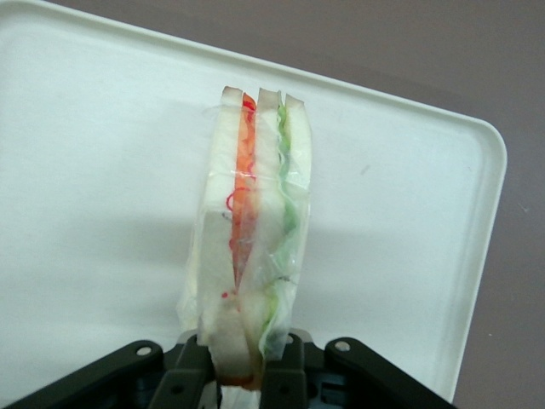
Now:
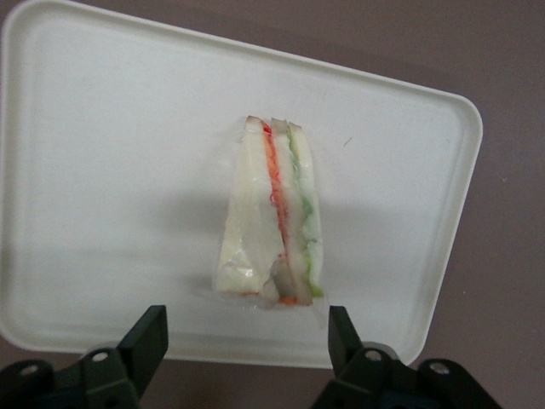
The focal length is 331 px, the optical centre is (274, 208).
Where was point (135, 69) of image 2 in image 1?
[123, 84]
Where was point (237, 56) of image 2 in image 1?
[241, 73]
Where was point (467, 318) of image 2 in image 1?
[495, 364]
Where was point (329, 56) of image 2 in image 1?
[343, 75]
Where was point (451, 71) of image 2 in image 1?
[471, 94]
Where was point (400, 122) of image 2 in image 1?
[420, 148]
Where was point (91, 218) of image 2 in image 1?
[62, 261]
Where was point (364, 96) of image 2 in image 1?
[382, 120]
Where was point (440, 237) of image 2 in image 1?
[464, 274]
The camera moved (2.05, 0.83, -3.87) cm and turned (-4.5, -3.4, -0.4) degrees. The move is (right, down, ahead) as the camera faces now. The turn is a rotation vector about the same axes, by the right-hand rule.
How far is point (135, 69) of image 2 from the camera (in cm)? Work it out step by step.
In image 1: (123, 84)
Lens distortion: small
Corrected for the turn = (123, 84) rotated by (4.5, 3.4, 0.4) degrees = (143, 56)
Disparity in y = 56 - 69 = -13 px
Pixels from centre = 56 - 208 = -152 px
Depth = (focal length * move down - pixels from centre * move ahead) / disparity = (331 * 0.83 - (-152) * (-3.87)) / (-13) = (274.73 - 588.24) / (-13) = -313.51 / (-13) = 24.1 cm
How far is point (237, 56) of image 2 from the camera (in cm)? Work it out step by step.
In image 1: (241, 73)
Lens distortion: small
Corrected for the turn = (241, 73) rotated by (4.5, 3.4, 0.4) degrees = (261, 42)
Disparity in x = 261 - 237 = 24 px
Pixels from centre = 261 - 274 = -13 px
Depth = (focal length * move right - pixels from centre * move ahead) / disparity = (331 * 2.05 - (-13) * (-3.87)) / 24 = (678.55 - 50.31) / 24 = 628.24 / 24 = 26.2 cm
